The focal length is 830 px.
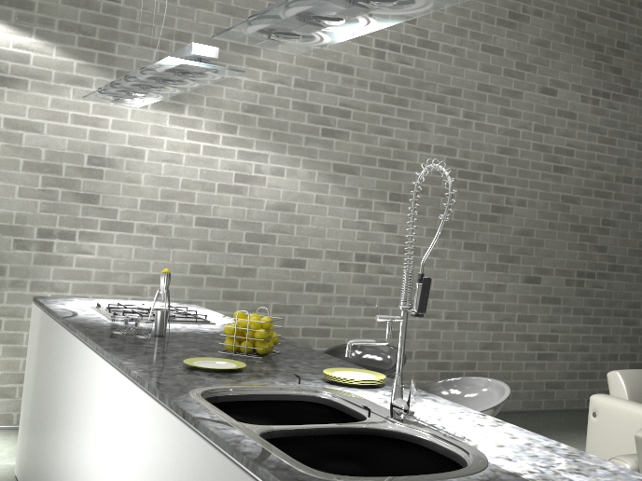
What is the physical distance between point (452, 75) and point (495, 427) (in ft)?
16.7

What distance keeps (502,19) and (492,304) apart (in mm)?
2546

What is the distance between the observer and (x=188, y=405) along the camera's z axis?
231 centimetres

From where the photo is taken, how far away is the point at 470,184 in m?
7.17

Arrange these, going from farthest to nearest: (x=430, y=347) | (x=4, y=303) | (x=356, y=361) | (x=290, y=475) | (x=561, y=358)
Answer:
(x=561, y=358), (x=430, y=347), (x=4, y=303), (x=356, y=361), (x=290, y=475)

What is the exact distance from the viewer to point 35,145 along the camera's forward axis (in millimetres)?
5533

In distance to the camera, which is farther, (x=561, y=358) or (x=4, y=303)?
(x=561, y=358)

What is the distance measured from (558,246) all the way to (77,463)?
546 cm

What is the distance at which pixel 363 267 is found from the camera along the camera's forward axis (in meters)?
6.73

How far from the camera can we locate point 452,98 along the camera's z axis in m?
7.03

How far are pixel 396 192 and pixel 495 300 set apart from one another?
4.70ft

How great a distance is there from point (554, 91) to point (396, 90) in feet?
5.72

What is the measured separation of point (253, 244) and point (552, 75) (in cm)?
333

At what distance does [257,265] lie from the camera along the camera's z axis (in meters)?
6.30

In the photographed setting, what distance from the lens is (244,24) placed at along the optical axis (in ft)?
7.47

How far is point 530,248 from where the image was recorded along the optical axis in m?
7.52

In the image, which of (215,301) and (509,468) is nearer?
(509,468)

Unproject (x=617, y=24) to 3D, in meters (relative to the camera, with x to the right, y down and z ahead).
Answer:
(2.89, -2.10, 7.88)

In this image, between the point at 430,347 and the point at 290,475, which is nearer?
the point at 290,475

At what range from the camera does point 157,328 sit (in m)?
3.54

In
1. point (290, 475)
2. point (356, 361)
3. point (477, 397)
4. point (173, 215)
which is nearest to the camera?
point (290, 475)

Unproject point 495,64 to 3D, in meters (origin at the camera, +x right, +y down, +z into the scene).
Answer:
(1.55, -1.56, 7.23)

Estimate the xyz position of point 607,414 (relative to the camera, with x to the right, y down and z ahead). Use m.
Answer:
(1.92, 1.16, 5.53)
